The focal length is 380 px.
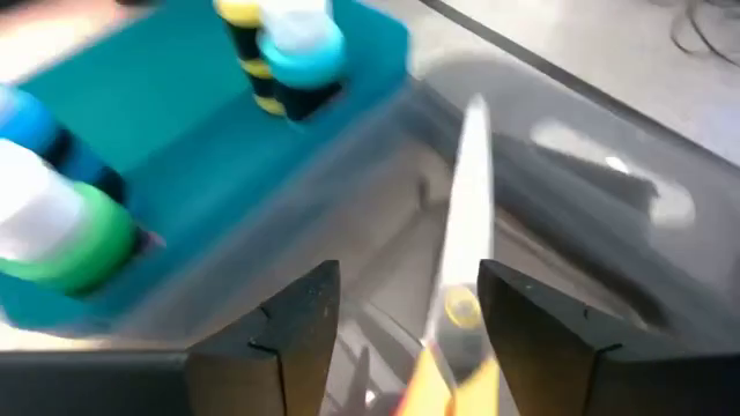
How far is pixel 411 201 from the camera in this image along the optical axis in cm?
20.0

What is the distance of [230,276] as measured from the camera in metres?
0.184

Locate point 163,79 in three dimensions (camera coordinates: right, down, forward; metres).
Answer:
(-0.116, -0.073, 0.207)

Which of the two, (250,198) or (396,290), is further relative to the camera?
(396,290)

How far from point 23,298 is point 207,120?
14.6cm

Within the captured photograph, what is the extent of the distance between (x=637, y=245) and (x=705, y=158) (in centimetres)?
8.3

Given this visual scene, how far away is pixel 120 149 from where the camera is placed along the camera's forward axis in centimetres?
21.2

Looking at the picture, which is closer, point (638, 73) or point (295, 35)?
point (295, 35)

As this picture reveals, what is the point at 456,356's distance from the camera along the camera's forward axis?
154mm

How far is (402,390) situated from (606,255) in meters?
0.104

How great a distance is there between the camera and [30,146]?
0.463 ft

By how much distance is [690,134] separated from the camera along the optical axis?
21.0 centimetres

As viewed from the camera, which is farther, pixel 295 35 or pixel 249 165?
pixel 249 165

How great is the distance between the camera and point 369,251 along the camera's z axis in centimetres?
18.7

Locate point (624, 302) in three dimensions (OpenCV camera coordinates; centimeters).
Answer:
(11.0, 4.0, 16.2)

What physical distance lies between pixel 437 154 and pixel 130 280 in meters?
0.158

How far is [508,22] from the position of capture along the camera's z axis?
27.1 cm
